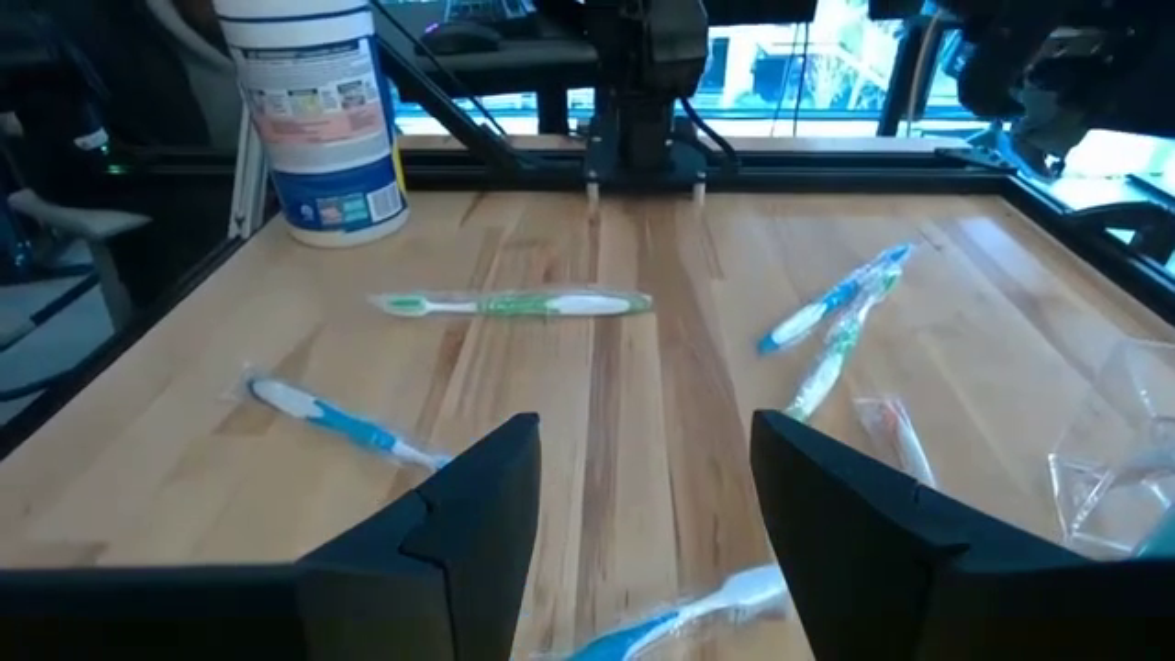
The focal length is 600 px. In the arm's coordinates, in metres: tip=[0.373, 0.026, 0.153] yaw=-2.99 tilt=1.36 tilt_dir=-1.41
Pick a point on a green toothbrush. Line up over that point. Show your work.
Green toothbrush: pixel (511, 303)
Spot straight below the gripper: below the image
Error right in the image ≈ -0.079 m
Error up in the image ≈ 0.291 m
Image right, in the arm's axes = (cos(yaw), sin(yaw)) = (cos(-2.99), sin(-2.99)) = (-0.989, -0.151)
Image up, in the arm's axes = (-sin(yaw), cos(yaw)) = (0.151, -0.989)
Move = error right · image right + error up · image up = -0.079 · (-0.989, -0.151) + 0.291 · (0.151, -0.989) = (0.122, -0.276) m
Goal = tip + move = (0.373, 0.026) + (0.122, -0.276) = (0.495, -0.250) m
Length of the move = √(0.122² + (-0.276)²) = 0.302 m
Lined up before the move (within 0.02 m)? 0.302 ≥ 0.02, so no
